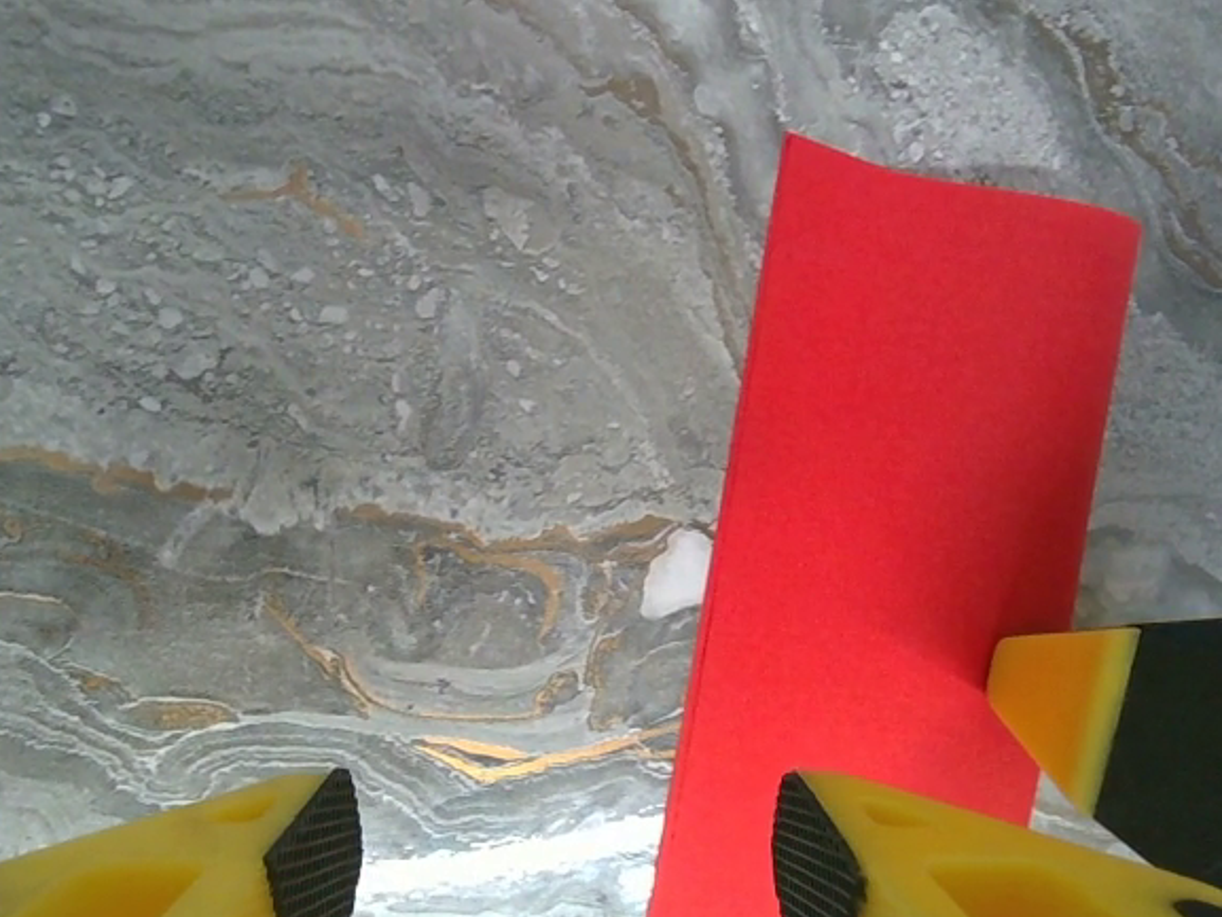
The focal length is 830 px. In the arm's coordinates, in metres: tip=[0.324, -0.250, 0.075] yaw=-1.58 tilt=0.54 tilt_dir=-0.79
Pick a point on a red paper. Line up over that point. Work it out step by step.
Red paper: at (918, 430)
Spot straight below the gripper: (438, 681)
Offset right in the image ≈ 0.104 m
Offset up in the image ≈ 0.044 m
Image right, in the arm's axes = (cos(yaw), sin(yaw)) = (cos(-1.58), sin(-1.58)) = (-0.009, -1.000)
Image up, in the arm's axes = (-sin(yaw), cos(yaw)) = (1.000, -0.009)
Move = offset right * image right + offset up * image up = 0.104 * (-0.009, -1.000) + 0.044 * (1.000, -0.009) = (0.043, -0.104) m
New position = tip + move = (0.324, -0.250) + (0.043, -0.104) = (0.367, -0.354) m
Distance to move = sqrt(0.043^2 + (-0.104)^2) = 0.113 m
Already lined up (within 0.02 m)? 0.113 >= 0.02, so no
